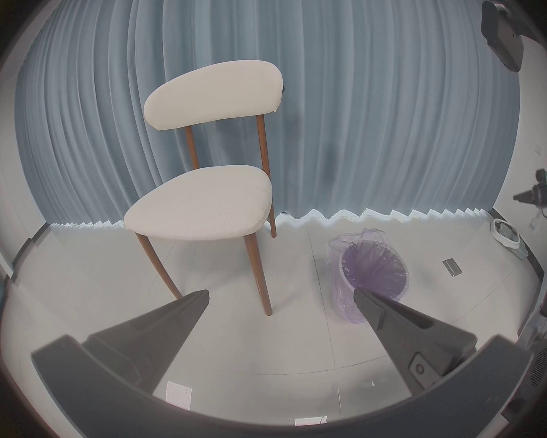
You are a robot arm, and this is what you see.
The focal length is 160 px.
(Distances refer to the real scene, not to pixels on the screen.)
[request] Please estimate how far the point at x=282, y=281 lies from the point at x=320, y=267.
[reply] 7.3 in.
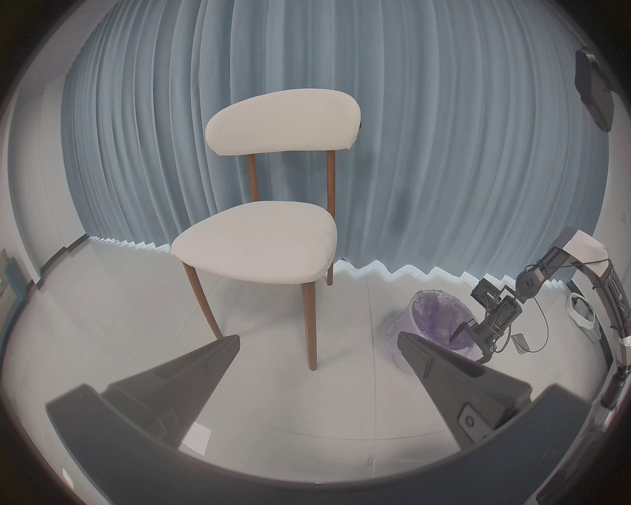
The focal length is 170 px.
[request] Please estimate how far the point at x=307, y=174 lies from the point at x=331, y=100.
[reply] 15.0 in.
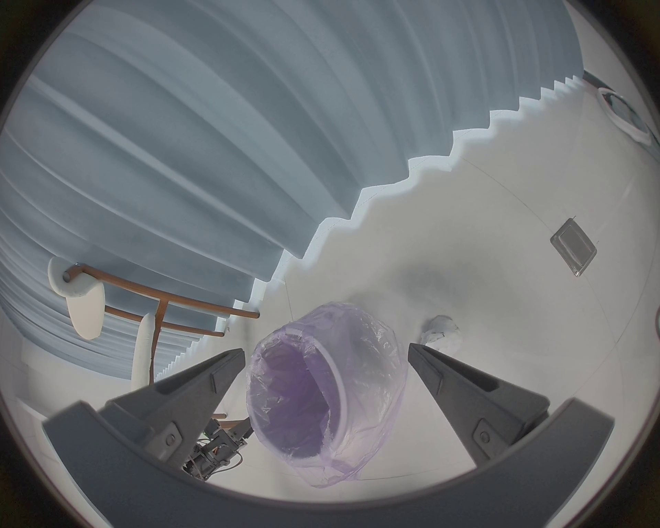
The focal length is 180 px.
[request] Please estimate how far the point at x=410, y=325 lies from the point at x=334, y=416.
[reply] 11.1 in.
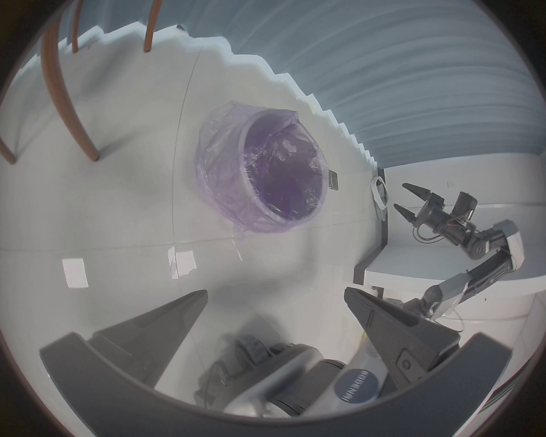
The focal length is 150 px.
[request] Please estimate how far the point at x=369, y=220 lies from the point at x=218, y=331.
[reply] 58.4 in.
